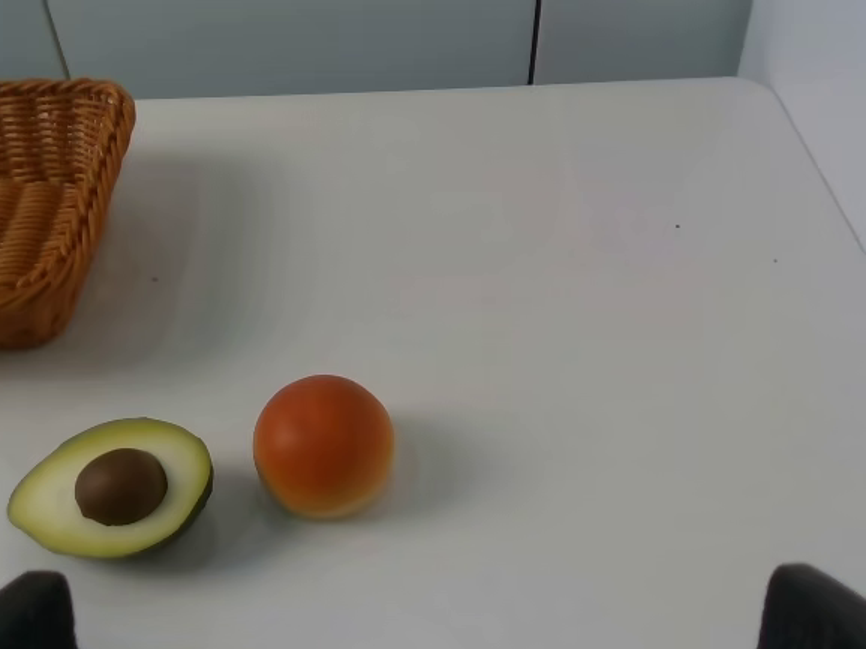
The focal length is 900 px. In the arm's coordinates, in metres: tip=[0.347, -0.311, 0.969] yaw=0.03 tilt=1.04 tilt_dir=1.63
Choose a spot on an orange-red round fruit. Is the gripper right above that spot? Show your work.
Orange-red round fruit: at (324, 430)
Spot straight below the gripper: below the picture
Gap right in the picture ≈ -0.041 m
Gap up in the picture ≈ 0.168 m
Picture right, in the arm's axes = (cos(yaw), sin(yaw)) = (cos(0.03), sin(0.03)) = (1.000, 0.030)
Picture up, in the arm's axes = (-sin(yaw), cos(yaw)) = (-0.030, 1.000)
Move = gap right × picture right + gap up × picture up = -0.041 × (1.000, 0.030) + 0.168 × (-0.030, 1.000) = (-0.046, 0.167) m
Target = tip + move = (0.347, -0.311) + (-0.046, 0.167) = (0.301, -0.144) m
Distance to move = √((-0.046)² + 0.167²) = 0.173 m
Lined up (within 0.02 m)? 0.173 ≥ 0.02, so no
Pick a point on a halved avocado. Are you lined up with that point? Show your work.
Halved avocado: at (138, 472)
Spot straight below the gripper: below the picture
Gap right in the picture ≈ -0.121 m
Gap up in the picture ≈ 0.153 m
Picture right, in the arm's axes = (cos(yaw), sin(yaw)) = (cos(0.03), sin(0.03)) = (1.000, 0.030)
Picture up, in the arm's axes = (-sin(yaw), cos(yaw)) = (-0.030, 1.000)
Move = gap right × picture right + gap up × picture up = -0.121 × (1.000, 0.030) + 0.153 × (-0.030, 1.000) = (-0.126, 0.149) m
Target = tip + move = (0.347, -0.311) + (-0.126, 0.149) = (0.221, -0.162) m
Distance to move = √((-0.126)² + 0.149²) = 0.195 m
Lined up (within 0.02 m)? 0.195 ≥ 0.02, so no
